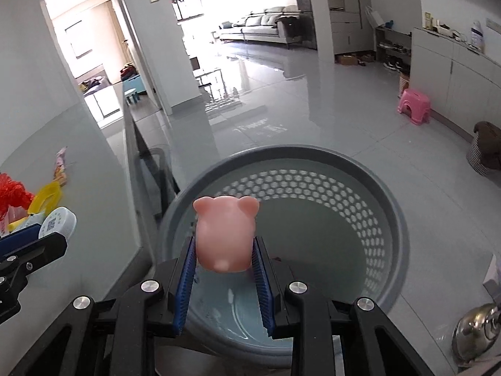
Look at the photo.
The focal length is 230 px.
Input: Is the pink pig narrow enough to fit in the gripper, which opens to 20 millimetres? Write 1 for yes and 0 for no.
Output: 0
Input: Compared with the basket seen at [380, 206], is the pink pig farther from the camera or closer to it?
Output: closer
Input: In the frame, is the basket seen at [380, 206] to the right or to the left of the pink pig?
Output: right
